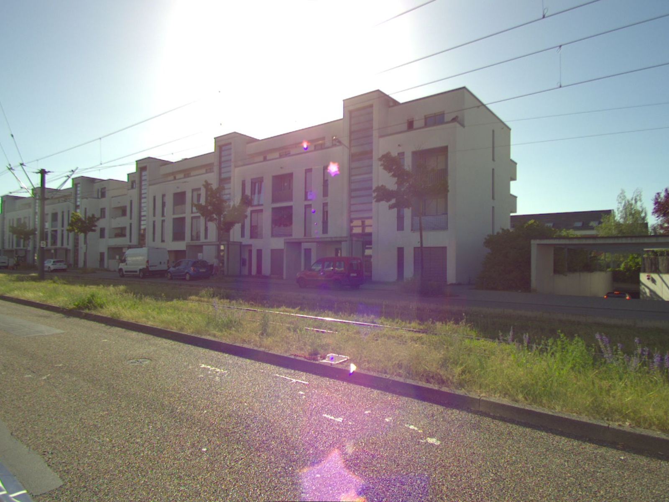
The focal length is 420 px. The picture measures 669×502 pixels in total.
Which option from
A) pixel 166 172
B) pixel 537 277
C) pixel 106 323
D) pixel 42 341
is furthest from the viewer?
pixel 166 172

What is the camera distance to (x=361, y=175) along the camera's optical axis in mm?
30332

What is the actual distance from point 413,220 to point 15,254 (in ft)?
223

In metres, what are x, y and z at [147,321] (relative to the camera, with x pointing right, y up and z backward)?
(-3.80, -1.39, -8.33)

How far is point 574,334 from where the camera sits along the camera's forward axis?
8745 mm

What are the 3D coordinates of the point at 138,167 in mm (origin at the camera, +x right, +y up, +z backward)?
(-23856, 9919, -49559)

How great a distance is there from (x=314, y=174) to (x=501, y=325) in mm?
24337

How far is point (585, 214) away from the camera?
67285 mm

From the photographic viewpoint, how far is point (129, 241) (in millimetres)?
50691

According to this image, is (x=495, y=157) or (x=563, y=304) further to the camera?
(x=495, y=157)

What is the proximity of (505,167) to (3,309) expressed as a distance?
111 ft

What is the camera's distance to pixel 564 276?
24.3 meters

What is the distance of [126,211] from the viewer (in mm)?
53898

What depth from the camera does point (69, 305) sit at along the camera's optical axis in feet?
36.1

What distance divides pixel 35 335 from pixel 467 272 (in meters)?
24.2

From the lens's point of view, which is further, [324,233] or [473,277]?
[324,233]

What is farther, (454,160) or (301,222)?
(301,222)

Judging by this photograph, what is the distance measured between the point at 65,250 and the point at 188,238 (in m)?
26.9

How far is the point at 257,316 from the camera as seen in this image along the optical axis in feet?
35.8

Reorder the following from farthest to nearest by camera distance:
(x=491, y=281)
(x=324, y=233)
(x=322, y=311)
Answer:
(x=324, y=233), (x=491, y=281), (x=322, y=311)

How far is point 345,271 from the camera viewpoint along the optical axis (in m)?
21.4

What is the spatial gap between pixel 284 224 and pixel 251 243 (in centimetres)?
435

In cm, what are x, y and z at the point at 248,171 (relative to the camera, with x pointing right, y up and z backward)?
(-776, 702, -3750)
